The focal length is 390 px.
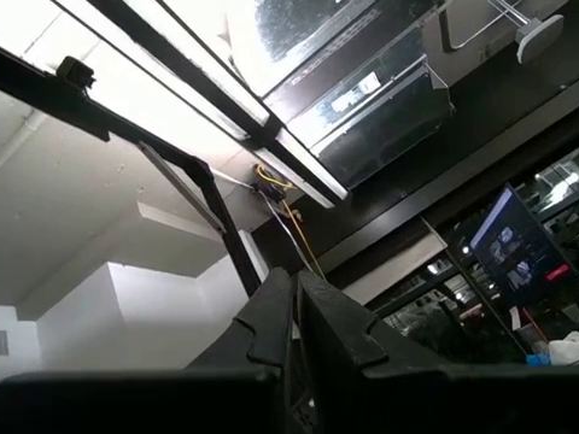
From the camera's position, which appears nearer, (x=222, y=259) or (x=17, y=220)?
(x=17, y=220)

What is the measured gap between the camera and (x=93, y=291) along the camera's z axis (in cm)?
336.4

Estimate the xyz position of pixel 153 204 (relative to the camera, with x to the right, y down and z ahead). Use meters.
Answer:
(-1.151, -0.107, 3.246)

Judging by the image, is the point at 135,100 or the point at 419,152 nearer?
the point at 135,100

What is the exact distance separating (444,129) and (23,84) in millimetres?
3408

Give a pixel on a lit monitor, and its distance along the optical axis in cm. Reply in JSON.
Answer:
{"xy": [513, 246], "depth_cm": 135.3}

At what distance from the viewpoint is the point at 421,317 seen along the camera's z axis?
357.9 cm

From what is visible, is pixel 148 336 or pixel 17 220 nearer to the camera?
pixel 17 220

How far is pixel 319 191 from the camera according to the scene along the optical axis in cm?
262.3

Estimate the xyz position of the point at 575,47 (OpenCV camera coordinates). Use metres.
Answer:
(2.292, -1.362, 3.290)

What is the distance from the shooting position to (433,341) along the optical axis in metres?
3.548

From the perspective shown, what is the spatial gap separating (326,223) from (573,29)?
253.4 cm

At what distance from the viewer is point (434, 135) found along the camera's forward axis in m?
3.503

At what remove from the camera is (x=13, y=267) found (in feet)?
9.841

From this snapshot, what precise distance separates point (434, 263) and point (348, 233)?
0.809m

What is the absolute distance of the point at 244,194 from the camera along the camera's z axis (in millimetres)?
3618

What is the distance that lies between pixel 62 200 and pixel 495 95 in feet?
11.696

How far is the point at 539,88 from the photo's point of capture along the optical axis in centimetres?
332.9
